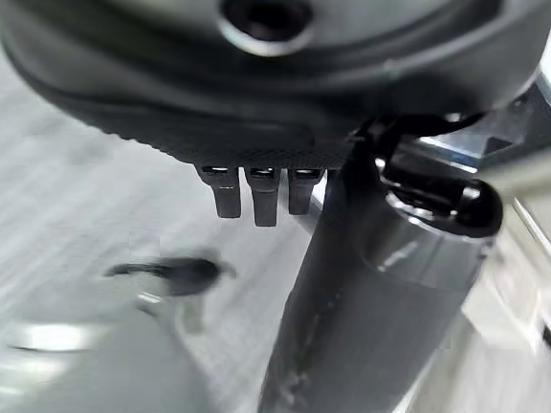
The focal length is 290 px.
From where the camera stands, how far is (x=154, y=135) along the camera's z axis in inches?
2.80

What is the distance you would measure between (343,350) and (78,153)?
639 mm

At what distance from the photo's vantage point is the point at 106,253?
546mm

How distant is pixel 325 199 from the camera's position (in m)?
0.076

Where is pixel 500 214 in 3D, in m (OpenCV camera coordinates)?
(0.047, 0.002, 0.057)

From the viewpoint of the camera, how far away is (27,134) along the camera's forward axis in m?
0.551

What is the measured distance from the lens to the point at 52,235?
53.1 centimetres

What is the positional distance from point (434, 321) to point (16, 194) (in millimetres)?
669

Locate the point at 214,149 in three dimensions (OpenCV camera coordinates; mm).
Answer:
(-15, -15, 78)

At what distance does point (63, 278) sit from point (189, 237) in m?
0.224

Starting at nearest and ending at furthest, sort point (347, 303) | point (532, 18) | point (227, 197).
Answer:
point (532, 18) < point (347, 303) < point (227, 197)

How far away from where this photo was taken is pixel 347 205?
0.213ft

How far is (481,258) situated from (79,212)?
0.631 m

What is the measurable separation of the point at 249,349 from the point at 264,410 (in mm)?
536

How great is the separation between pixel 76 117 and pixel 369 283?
0.073 m

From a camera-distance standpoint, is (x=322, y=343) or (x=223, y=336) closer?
(x=322, y=343)

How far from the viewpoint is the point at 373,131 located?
2.43 inches

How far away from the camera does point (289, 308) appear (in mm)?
86

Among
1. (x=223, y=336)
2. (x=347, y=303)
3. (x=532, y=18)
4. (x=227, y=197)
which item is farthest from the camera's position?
(x=223, y=336)

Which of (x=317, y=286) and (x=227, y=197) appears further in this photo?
(x=227, y=197)

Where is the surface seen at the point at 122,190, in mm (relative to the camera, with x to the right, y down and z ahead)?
(-287, -28, 578)

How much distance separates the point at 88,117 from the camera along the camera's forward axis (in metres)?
0.066

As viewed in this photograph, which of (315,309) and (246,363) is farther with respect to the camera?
(246,363)
